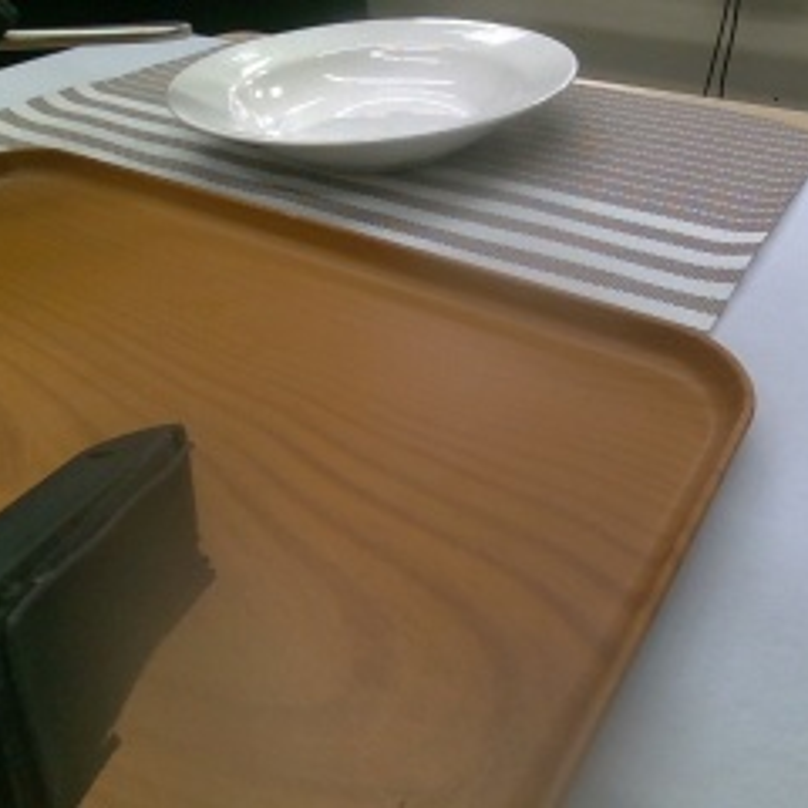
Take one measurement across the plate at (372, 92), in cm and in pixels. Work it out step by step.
True span ≈ 19.2 cm
Edges: (170, 95), (553, 95)
Span in the image = 553 − 170 = 383 px
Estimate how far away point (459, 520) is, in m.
0.185
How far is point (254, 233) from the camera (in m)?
0.304
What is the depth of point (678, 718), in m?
0.148
